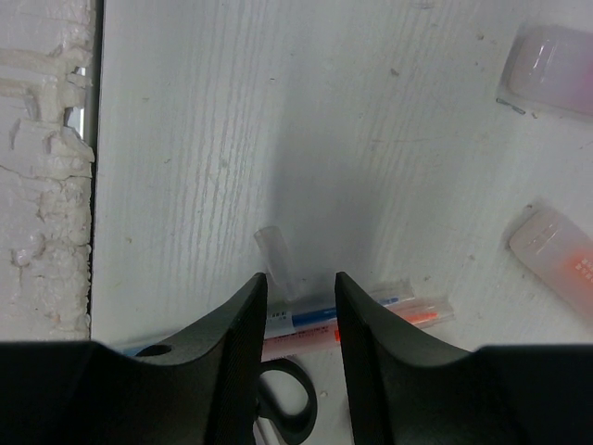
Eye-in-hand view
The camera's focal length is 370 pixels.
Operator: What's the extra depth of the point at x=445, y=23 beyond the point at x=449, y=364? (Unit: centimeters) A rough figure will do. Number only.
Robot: 9
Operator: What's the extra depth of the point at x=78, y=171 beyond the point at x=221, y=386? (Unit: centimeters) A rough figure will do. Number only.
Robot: 8
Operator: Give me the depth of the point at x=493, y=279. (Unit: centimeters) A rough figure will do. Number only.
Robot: 16
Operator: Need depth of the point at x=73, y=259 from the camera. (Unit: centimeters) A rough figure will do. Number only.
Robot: 15
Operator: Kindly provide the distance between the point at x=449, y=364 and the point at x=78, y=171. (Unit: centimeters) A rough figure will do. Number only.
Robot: 15
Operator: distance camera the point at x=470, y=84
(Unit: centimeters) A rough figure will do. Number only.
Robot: 13
